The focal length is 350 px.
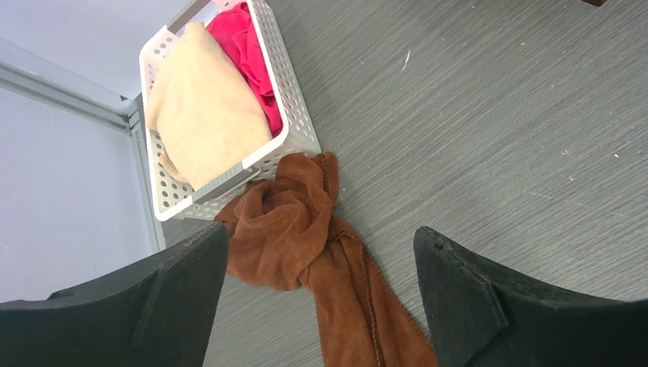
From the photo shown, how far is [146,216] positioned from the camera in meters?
0.633

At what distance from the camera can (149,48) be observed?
1.691 feet

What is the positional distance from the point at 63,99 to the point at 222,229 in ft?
2.169

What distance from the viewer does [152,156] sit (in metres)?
0.445

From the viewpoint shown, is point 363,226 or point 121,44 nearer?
point 363,226

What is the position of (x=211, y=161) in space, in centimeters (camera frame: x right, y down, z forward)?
(-12.8, -2.5, 39.4)

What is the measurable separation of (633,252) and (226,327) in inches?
16.05

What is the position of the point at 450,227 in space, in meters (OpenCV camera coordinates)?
(0.117, 0.041, 0.318)

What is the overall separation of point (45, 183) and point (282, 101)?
42.4 cm

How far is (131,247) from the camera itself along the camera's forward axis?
580 mm

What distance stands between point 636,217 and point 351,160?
0.248 meters

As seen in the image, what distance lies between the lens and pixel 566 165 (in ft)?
0.928

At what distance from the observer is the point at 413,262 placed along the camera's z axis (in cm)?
32.7

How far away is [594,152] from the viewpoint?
0.275 meters

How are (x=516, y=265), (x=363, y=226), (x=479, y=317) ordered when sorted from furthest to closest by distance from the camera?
(x=363, y=226)
(x=516, y=265)
(x=479, y=317)

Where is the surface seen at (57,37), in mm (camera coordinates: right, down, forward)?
(-429, -235, 555)

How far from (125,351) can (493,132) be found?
12.90 inches

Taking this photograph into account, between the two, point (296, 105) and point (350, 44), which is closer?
point (296, 105)

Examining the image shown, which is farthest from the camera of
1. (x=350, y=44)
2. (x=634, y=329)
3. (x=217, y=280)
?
(x=350, y=44)

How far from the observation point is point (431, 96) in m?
0.358

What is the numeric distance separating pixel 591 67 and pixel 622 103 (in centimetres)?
4.0

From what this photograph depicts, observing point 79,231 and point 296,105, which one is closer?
point 296,105

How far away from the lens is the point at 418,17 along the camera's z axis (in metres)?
0.390
